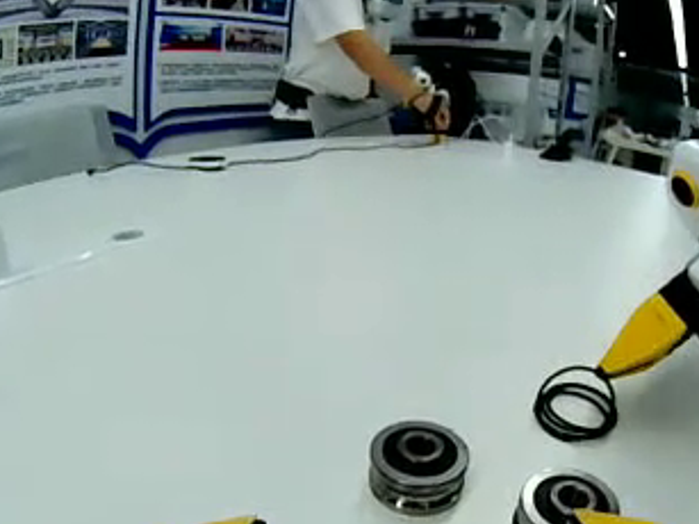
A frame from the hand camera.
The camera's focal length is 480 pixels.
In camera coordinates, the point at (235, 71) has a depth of 2.527 m.
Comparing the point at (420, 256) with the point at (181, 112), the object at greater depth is the point at (181, 112).
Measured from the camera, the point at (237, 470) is 0.198 m away.
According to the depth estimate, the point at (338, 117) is 1.659 m from the camera.
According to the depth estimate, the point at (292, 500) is 0.183 m from the camera.
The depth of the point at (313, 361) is 0.288 m.
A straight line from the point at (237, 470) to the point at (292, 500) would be 0.031 m long.
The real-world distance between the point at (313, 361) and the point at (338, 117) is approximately 1.486 m.
